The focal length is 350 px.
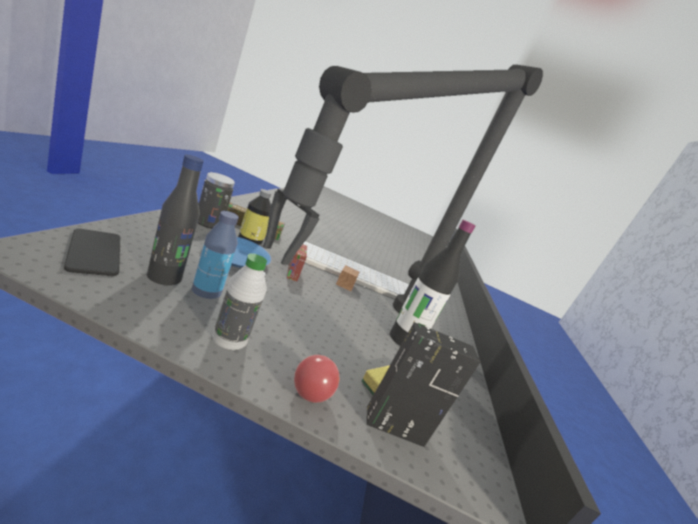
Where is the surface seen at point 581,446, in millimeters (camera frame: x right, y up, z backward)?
(1467, -1164, -2194)

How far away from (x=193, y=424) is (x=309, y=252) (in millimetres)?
825

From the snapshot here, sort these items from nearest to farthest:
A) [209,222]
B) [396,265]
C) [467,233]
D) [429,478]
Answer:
[429,478] → [467,233] → [209,222] → [396,265]

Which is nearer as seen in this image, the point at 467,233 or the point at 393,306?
the point at 467,233

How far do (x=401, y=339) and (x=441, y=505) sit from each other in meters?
0.34

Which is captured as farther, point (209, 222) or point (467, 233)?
point (209, 222)

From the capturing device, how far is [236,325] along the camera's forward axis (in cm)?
53.0

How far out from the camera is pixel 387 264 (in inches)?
50.03

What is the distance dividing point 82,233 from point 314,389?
536mm

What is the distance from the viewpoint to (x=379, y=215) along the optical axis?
2071 mm

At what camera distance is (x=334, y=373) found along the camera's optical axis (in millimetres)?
501

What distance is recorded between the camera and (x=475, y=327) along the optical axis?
3.249ft

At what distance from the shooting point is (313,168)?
510 mm

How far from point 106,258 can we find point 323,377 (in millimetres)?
448

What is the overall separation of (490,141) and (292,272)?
1.778 feet

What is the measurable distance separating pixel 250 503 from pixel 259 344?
2.790ft

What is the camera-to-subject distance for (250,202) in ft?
3.02

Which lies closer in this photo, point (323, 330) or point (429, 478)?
point (429, 478)

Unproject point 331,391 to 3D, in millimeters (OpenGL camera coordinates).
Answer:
(-24, -185, -496)

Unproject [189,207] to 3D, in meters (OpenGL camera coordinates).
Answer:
(-0.269, 0.092, -0.587)

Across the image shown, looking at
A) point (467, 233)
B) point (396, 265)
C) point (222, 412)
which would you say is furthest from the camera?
point (222, 412)

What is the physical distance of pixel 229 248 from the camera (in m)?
0.61

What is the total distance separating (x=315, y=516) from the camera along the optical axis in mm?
1165
